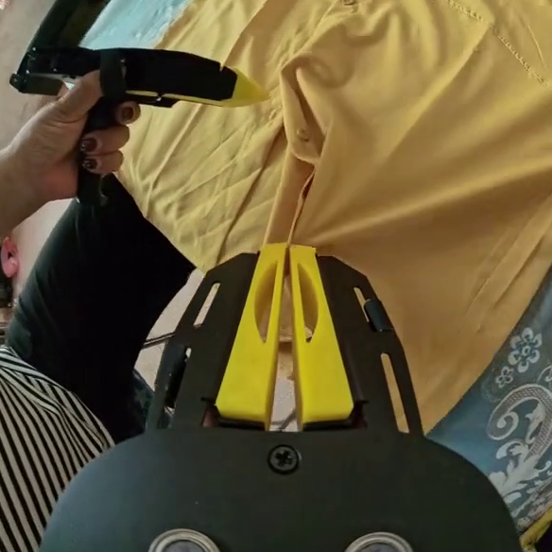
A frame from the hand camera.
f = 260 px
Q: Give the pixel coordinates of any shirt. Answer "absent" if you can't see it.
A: (433, 107)
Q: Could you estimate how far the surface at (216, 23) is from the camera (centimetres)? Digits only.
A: 29
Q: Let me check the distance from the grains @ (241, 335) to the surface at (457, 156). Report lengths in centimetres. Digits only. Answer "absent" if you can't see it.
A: absent
